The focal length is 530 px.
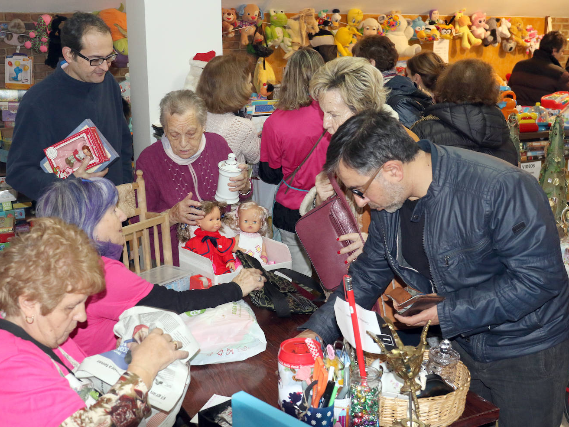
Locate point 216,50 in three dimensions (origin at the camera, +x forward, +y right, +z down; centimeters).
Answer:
(364, -47, -113)

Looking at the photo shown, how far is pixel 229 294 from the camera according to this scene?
1973 millimetres

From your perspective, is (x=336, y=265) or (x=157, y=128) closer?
(x=336, y=265)

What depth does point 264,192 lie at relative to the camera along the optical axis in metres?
3.77

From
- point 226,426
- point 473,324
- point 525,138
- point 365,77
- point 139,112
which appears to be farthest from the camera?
point 525,138

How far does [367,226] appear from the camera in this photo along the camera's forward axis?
2.38m

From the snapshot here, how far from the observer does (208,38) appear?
11.7 feet

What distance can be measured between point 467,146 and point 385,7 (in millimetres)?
4646

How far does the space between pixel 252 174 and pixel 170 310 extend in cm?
194

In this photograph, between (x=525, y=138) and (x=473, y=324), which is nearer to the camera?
(x=473, y=324)

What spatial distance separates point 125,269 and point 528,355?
1.34 m

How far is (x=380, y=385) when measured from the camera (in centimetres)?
132

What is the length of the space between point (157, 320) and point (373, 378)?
2.10 feet

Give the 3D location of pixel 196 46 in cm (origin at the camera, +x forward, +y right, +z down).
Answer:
(352, -59, -112)

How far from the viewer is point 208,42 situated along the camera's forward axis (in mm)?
3574

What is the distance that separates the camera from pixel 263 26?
20.5ft

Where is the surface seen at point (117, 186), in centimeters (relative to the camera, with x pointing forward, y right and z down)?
(253, -80, -13)

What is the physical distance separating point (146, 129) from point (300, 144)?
115 centimetres

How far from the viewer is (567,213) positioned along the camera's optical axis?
110 inches

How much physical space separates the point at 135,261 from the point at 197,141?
75 centimetres

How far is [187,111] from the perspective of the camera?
2.70 meters

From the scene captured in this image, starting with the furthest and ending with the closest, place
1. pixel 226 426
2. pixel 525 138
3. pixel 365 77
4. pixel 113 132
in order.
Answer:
pixel 525 138 > pixel 113 132 > pixel 365 77 > pixel 226 426

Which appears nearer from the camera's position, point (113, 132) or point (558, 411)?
point (558, 411)
